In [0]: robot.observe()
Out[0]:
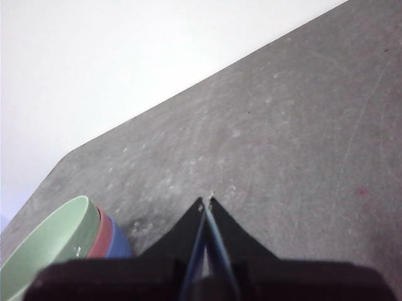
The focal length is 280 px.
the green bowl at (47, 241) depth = 39.6 cm
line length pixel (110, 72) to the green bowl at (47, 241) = 58.5 cm
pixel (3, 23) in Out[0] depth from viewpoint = 79.0 cm
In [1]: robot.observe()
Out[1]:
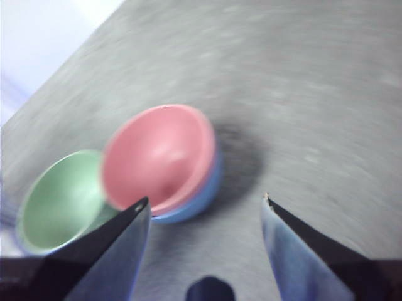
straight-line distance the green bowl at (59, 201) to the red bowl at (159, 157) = 17.4 cm
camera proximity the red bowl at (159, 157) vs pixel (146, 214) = Pixel (146, 214)
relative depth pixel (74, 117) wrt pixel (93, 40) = -18.8 cm
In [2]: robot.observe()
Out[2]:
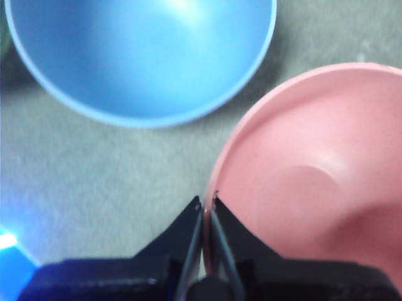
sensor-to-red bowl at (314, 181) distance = 18.0 cm
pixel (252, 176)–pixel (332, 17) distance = 17.8 cm
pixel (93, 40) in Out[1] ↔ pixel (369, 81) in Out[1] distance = 72.5 cm
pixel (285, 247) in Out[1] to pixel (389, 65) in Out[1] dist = 39.4 cm
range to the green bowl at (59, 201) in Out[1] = 43.7 cm
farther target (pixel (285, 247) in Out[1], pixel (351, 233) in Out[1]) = Pixel (351, 233) in Out[1]
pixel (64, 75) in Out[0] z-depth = 87.9 cm
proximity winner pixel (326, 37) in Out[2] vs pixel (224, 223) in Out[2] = Pixel (224, 223) in Out[2]
